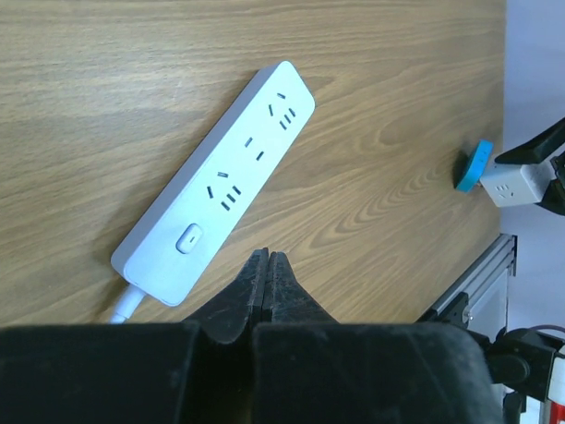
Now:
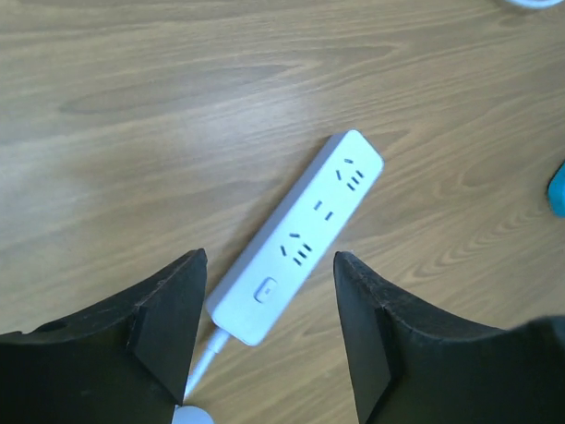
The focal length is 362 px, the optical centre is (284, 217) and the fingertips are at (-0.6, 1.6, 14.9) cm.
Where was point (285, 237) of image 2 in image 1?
[212, 177]
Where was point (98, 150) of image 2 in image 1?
out of view
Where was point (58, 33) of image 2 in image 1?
out of view
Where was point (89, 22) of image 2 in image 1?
out of view
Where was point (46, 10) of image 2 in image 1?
out of view
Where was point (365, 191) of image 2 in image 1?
[295, 135]
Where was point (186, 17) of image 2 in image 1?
out of view
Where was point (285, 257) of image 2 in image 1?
[212, 199]
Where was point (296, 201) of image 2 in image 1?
[225, 136]
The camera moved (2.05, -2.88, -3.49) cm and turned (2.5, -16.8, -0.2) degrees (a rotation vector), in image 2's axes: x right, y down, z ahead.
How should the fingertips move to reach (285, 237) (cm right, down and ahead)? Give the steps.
Match in image 1: (212, 177)
Lens distortion: small
Without the rotation = (212, 177) rotated by (-2.5, 16.8, 0.2) degrees = (319, 193)
Parallax in y = 193 − 237 = -44 px
Pixels from centre = 193 − 217 = -24 px
Depth = (focal length × move down − pixels from centre × move ahead) / parallax = (362 × (-2.88) − (-24) × (-3.49)) / (-44) = (-1042.56 − 83.76) / (-44) = -1126.32 / (-44) = 25.6 cm
Right of the camera = (x − centre x) × depth / focal length = (285 − 284) × 25.6 / 362 = 0.1 cm
Down from the camera = (y − centre y) × depth / focal length = (237 − 217) × 25.6 / 362 = 1.4 cm
Offset = (right, down, depth) − fingertips = (0.1, 1.4, 25.6) − (-0.6, 1.6, 14.9) = (0.7, -0.2, 10.7) cm
Between the fingers? no
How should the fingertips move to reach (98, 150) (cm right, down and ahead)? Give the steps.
Match in image 1: out of view, so can't triangulate
Estimated depth ≈ 22.2 cm
Right of the camera = (x − centre x) × depth / focal length = (98 − 284) × 22.2 / 362 = -11.4 cm
Down from the camera = (y − centre y) × depth / focal length = (150 − 217) × 22.2 / 362 = -4.1 cm
Offset = (right, down, depth) − fingertips = (-11.4, -4.1, 22.2) − (-0.6, 1.6, 14.9) = (-10.8, -5.7, 7.3) cm
Between the fingers? no
